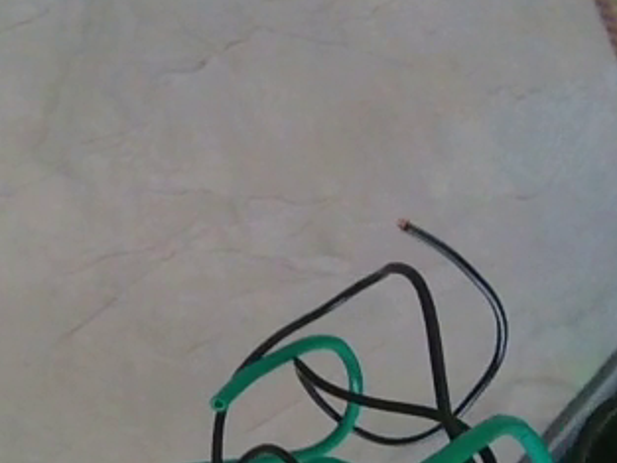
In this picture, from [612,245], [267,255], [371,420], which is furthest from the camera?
[612,245]

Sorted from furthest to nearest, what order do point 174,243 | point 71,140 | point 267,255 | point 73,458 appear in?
point 267,255 → point 174,243 → point 71,140 → point 73,458

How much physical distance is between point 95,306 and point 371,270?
151 millimetres

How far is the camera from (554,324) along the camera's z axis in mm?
480

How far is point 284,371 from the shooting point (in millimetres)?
312

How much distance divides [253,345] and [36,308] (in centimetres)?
9.4

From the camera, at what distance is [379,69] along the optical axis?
41.5cm

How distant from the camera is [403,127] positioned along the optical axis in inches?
16.42

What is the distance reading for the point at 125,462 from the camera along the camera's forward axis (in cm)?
24.8

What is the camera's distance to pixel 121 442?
24.9 centimetres

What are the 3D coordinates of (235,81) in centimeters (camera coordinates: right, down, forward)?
(-3.2, -6.4, 33.4)

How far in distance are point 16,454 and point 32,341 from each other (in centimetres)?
3.5

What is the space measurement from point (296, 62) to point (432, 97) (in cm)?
10.7

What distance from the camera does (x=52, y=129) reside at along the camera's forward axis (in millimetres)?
260

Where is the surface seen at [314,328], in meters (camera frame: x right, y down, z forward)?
(0.002, 0.041, 0.331)

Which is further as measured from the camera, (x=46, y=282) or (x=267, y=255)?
(x=267, y=255)

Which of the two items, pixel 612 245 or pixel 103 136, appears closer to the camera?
pixel 103 136

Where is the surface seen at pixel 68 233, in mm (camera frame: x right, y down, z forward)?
(-81, 1, 254)

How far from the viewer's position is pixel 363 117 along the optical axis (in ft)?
1.294

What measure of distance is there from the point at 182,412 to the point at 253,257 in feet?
0.240

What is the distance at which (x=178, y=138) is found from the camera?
30.1cm

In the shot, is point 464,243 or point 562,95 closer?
point 464,243

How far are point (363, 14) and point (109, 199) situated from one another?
20.5cm
